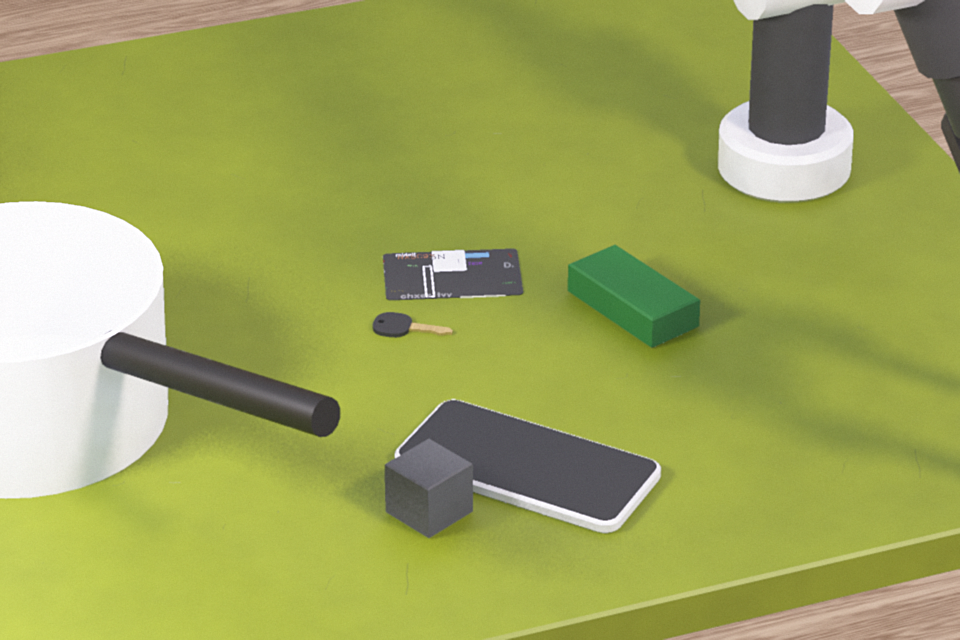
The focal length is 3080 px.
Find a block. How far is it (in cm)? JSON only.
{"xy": [633, 295], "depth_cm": 188.2}
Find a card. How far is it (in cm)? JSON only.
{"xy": [452, 274], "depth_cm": 194.2}
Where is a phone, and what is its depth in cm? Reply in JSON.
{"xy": [540, 465], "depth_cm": 175.9}
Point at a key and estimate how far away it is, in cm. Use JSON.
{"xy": [403, 326], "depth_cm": 188.9}
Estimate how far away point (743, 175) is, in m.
2.01
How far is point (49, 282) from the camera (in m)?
1.86
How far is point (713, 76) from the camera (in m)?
2.16
